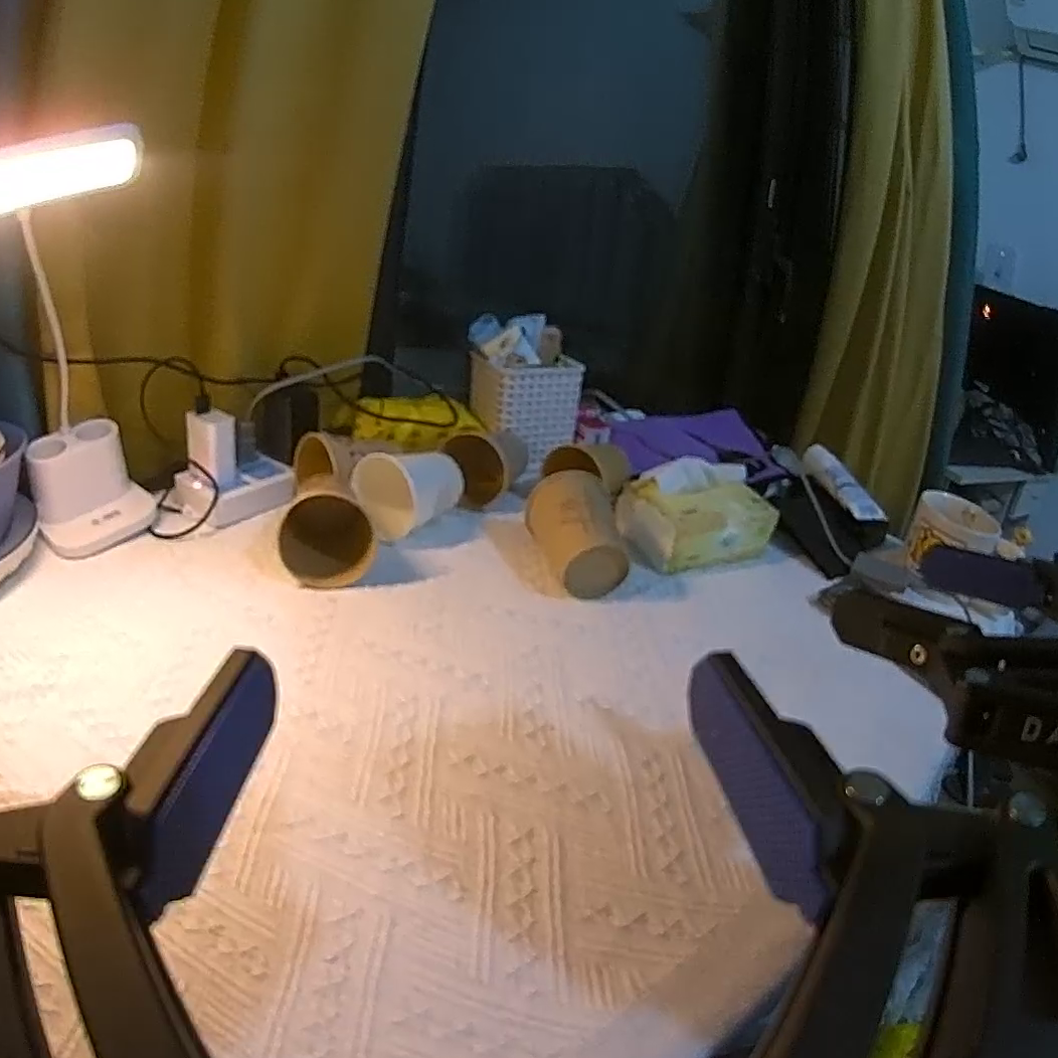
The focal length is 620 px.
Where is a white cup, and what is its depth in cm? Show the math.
Pixel: (400, 491)
Edge pixels: (392, 454), (429, 520)
Size in the image = √((429 - 392)² + (520 - 454)²) = 76 px
Actual size ≈ 6.0 cm
Distance from the camera = focal length × actual size / size in the image = 620 × 6.0 / 76 = 48.9 cm
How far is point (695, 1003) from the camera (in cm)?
17.5
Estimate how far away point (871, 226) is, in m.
0.870
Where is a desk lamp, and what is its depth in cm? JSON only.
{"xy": [87, 500], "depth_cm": 43.9}
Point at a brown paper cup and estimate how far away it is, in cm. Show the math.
Pixel: (568, 509)
Edge pixels: (550, 476), (609, 593)
Size in the image = √((609 - 550)² + (593 - 476)²) = 131 px
Actual size ≈ 10.1 cm
Distance from the camera = focal length × actual size / size in the image = 620 × 10.1 / 131 = 47.8 cm
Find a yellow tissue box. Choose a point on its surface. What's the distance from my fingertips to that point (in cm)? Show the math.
Where the fingertips would meet: pixel (474, 660), depth ≈ 13.1 cm
Yellow tissue box: pixel (724, 523), depth ≈ 48.3 cm
Ahead = object depth - fingertip depth = 48.3 - 13.1 = 35.2 cm
Right of the fingertips ≈ 20.7 cm
Down from the fingertips ≈ -1.5 cm
Distance = √(ahead² + right² + down²) = √(35.2² + 20.7² + (-1.5)²) = 40.9 cm
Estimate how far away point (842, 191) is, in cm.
90.4
